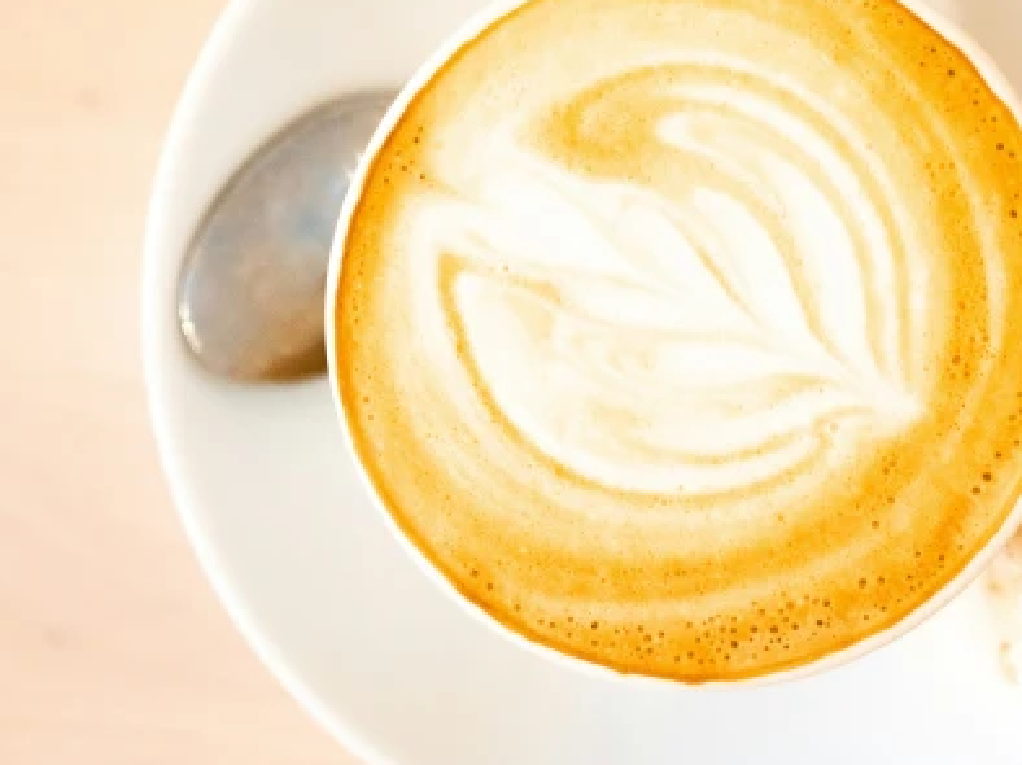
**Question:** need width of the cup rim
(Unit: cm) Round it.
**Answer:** The cup rim: about 9 cm.

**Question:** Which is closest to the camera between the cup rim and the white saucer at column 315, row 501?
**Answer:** The cup rim is closest.

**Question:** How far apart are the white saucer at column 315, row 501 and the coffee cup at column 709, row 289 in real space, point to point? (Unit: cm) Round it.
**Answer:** 7 cm

